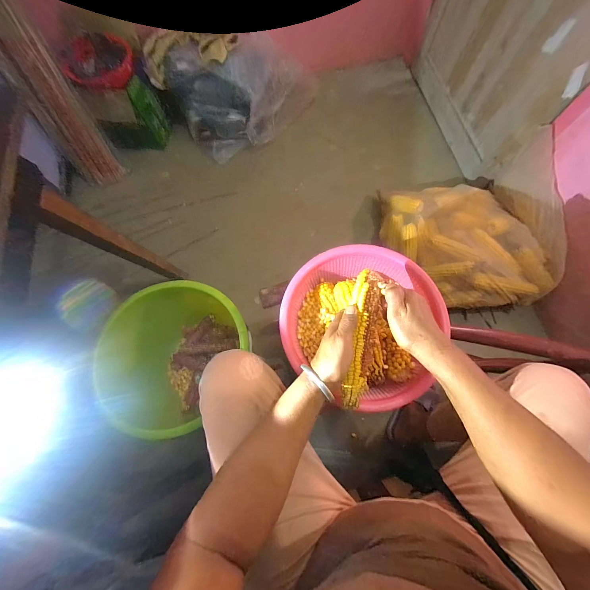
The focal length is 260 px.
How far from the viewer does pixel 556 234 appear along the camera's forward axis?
2.526 ft

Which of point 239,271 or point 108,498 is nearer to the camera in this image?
point 108,498

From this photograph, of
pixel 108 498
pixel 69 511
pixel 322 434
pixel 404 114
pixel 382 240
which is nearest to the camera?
pixel 69 511

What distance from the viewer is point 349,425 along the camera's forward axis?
2.674ft

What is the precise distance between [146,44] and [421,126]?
1211 mm

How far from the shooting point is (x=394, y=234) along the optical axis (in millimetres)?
882

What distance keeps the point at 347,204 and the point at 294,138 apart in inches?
16.55

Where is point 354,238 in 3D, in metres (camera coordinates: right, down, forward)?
(0.244, -0.232, 1.053)

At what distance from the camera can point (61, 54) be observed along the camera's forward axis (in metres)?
0.962

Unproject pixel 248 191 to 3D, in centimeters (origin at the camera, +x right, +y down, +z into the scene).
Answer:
(-20.4, -45.2, 112.1)

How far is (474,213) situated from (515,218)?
0.119 m

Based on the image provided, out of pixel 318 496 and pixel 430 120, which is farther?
pixel 430 120

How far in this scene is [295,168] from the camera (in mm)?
1145

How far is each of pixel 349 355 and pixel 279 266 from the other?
0.739 m

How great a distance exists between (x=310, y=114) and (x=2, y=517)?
5.065 ft

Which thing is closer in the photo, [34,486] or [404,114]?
[34,486]

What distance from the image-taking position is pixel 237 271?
1011 millimetres

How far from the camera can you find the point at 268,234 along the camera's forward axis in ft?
3.517

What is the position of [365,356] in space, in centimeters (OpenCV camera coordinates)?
(10.0, 8.8, 36.7)

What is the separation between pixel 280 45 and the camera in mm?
1057

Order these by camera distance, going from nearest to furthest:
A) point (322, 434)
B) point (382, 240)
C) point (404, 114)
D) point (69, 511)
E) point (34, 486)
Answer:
point (34, 486), point (69, 511), point (322, 434), point (382, 240), point (404, 114)

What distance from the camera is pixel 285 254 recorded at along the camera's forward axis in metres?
1.059

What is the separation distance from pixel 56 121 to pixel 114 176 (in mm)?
246
